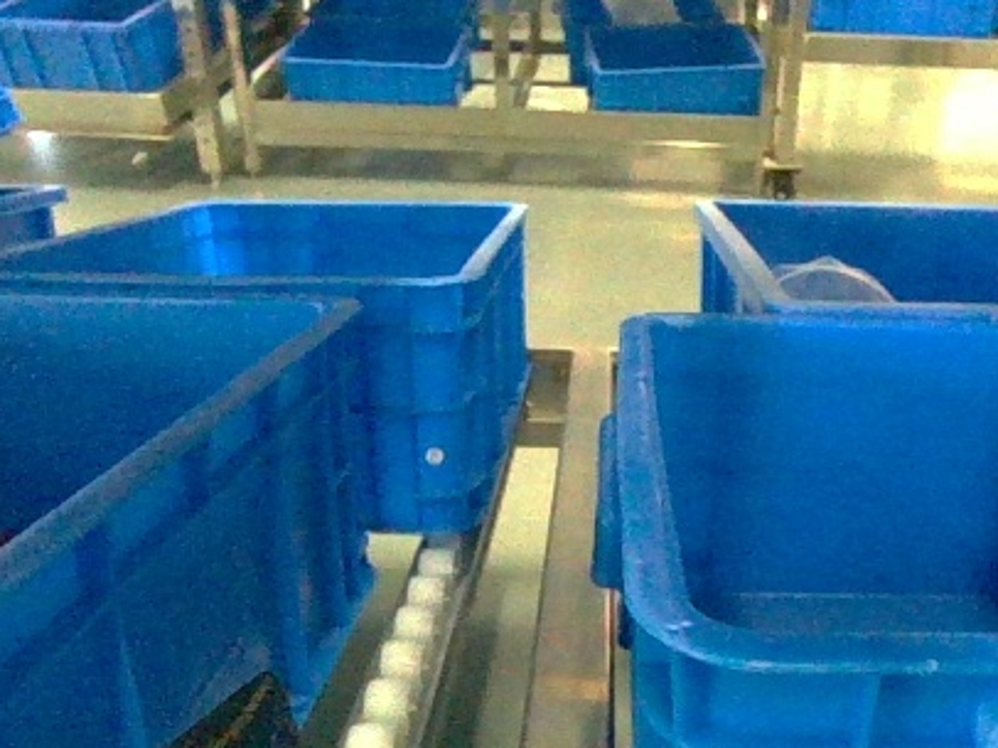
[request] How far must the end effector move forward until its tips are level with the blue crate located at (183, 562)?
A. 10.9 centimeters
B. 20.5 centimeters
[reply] B
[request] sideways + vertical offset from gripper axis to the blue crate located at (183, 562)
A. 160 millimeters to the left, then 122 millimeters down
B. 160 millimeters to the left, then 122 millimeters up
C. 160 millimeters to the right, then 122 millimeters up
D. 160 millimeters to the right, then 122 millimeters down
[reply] A
